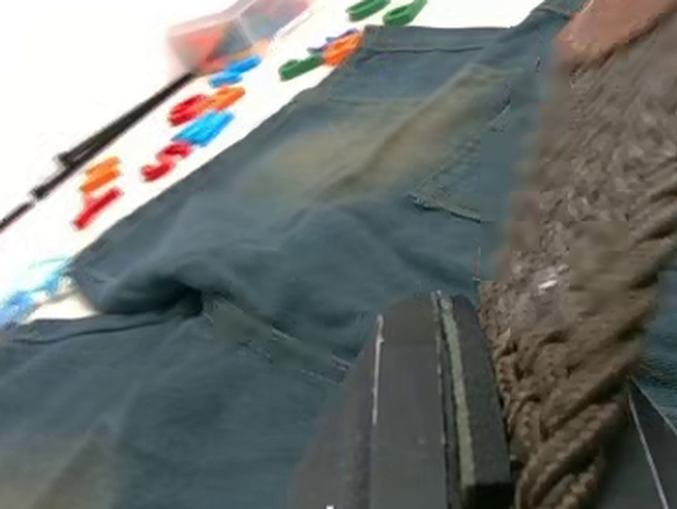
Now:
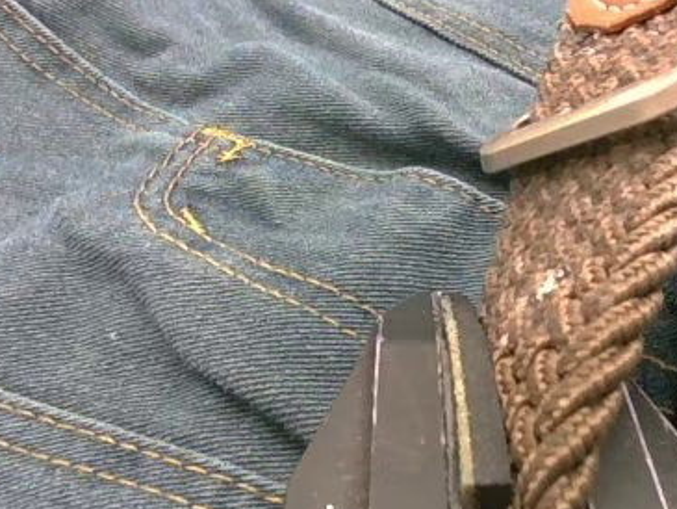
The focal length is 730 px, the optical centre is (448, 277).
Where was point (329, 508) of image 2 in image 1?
on the gripper
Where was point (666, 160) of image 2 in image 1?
moved
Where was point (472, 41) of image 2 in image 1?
hidden
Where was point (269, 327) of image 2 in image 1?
out of view
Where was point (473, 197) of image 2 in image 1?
hidden
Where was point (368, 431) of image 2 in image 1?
on the gripper
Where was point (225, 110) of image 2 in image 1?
hidden
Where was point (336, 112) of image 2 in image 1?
hidden
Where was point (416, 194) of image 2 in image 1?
hidden
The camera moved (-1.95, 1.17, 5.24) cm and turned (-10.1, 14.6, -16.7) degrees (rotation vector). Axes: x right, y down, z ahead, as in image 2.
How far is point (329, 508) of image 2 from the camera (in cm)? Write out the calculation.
Match in image 1: it moves with the camera, so can't triangulate
Estimated depth ≈ 5.9 cm
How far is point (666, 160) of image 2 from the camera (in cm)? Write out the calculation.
Match in image 1: it moved, so can't triangulate
Estimated depth ≈ 6.8 cm
